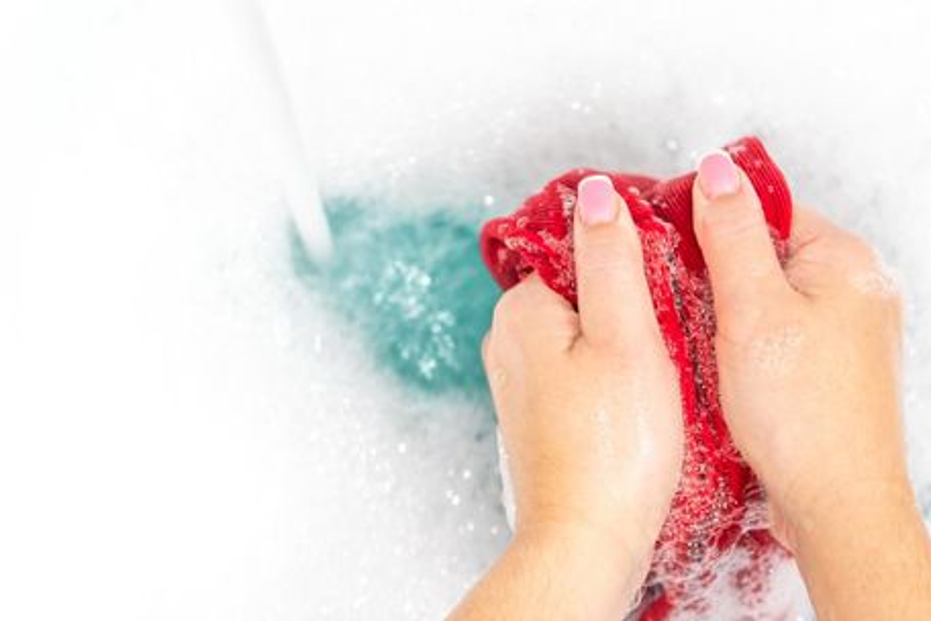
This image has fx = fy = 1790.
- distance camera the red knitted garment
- ~67.6 cm.
